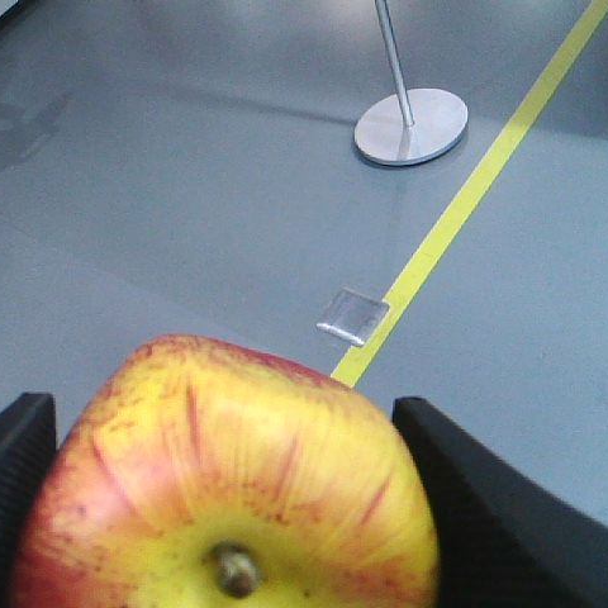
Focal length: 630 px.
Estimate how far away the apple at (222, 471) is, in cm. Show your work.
Physical span ≈ 5.6 cm
Endpoints: (51, 471), (416, 471)
Span in the image = 416 − 51 = 365 px
Depth = focal length × physical span ÷ span in the image = 630 × 5.6 ÷ 365 = 9.7 cm
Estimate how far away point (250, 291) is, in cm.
152.7
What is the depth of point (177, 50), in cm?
244.9
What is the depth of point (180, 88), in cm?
226.1
